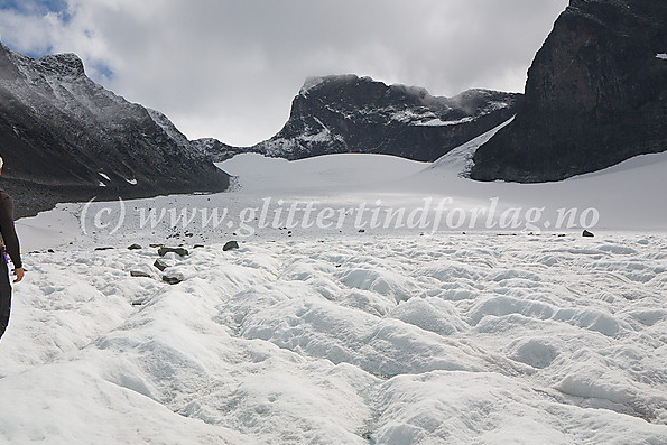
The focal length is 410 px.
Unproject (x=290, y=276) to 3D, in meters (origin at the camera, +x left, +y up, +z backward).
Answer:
(1.01, -1.22, -9.40)

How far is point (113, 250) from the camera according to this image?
11.6 meters

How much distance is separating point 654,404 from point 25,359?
21.5ft

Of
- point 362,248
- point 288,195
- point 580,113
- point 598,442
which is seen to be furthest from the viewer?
point 580,113

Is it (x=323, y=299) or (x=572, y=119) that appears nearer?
(x=323, y=299)

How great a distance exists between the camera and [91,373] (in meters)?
3.93

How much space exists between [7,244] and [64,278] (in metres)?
4.19

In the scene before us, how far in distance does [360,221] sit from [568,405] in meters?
22.7

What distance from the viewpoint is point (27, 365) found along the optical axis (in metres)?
4.38

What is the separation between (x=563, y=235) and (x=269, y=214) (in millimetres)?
17891

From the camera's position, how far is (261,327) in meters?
6.00

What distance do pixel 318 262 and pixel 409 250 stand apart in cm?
362

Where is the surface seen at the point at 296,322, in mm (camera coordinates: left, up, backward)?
(576, -1482, -6156)

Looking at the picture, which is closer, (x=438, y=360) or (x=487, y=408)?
(x=487, y=408)

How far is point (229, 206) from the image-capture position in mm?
30418

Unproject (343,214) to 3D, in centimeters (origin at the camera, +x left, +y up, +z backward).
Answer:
(-56, 54, -2833)

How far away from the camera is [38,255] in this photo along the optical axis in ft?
33.8

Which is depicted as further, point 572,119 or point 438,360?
point 572,119

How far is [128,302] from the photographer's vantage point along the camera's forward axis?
701cm

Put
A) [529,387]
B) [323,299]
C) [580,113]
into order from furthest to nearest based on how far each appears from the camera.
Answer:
[580,113]
[323,299]
[529,387]

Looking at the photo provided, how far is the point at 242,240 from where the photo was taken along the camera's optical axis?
64.2 feet

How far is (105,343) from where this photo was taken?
188 inches

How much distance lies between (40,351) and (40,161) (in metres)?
62.8
